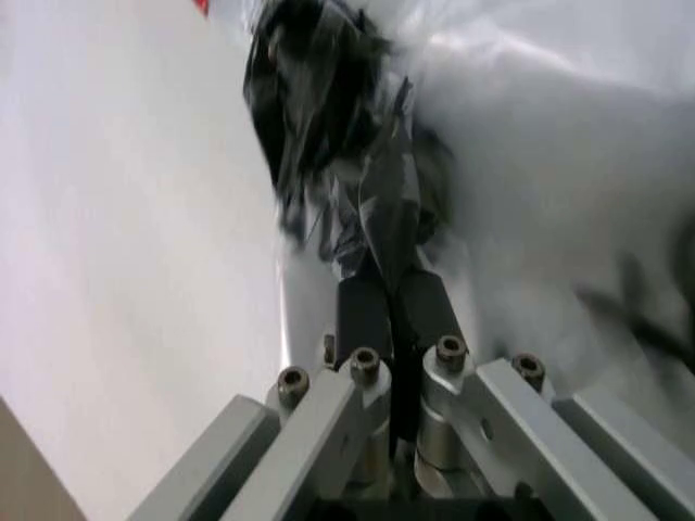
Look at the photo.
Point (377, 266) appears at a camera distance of 12.6 centimetres.
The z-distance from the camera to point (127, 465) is 48.5 centimetres.
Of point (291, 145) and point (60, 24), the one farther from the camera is point (60, 24).
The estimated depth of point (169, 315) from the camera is 32.5 centimetres.
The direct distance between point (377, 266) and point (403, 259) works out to 1.0 centimetres.
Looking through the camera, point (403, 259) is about 12.3 centimetres away.
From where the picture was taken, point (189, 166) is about 25.6 centimetres away.
